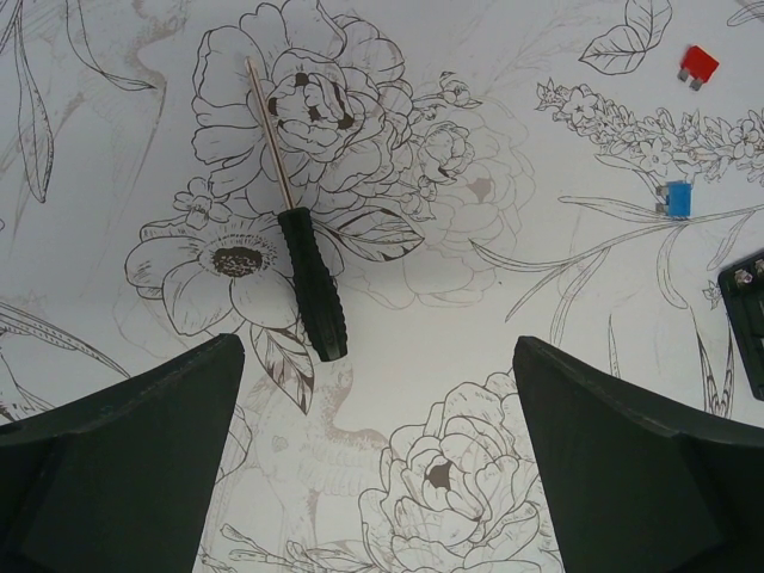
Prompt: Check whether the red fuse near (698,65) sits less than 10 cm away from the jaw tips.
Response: no

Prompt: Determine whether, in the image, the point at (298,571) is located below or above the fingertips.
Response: below

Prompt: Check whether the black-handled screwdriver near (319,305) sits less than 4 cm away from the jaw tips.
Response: no

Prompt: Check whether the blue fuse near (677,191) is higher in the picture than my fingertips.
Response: yes

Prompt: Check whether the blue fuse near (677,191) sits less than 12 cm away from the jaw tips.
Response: no

